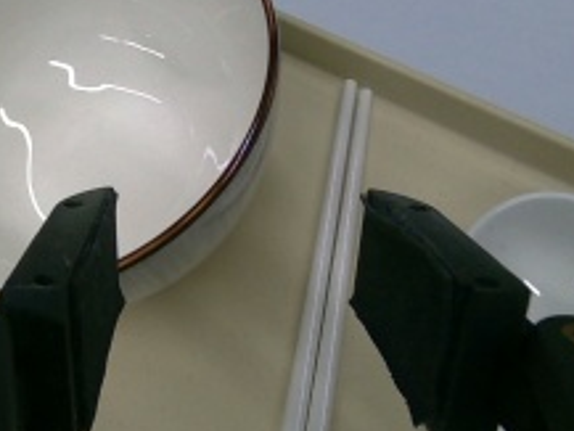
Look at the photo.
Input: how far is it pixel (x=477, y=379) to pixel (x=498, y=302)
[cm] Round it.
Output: 1 centimeter
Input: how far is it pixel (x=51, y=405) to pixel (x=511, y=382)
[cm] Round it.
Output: 6 centimeters
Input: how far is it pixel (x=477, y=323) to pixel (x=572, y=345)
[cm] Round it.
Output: 1 centimeter
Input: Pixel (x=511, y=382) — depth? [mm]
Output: 82 millimeters
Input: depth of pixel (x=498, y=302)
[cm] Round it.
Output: 8 centimeters
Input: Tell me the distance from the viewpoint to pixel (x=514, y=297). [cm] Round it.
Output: 8 centimeters
